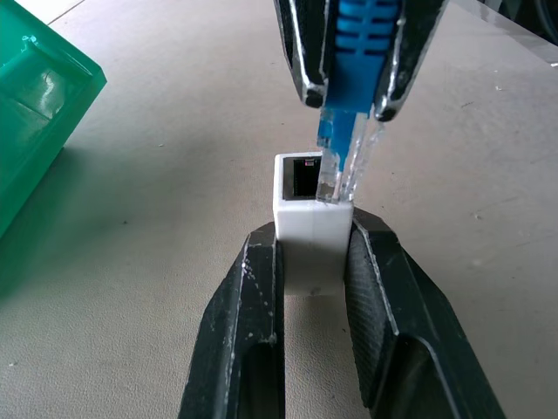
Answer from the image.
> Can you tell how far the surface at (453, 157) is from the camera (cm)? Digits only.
13.7
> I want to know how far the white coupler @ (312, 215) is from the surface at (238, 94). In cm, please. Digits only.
13.0
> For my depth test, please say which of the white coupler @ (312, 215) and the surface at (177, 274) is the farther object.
surface at (177, 274)
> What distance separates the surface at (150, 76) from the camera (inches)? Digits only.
8.2
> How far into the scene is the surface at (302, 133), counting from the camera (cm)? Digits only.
15.5
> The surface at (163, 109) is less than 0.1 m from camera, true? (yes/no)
No.
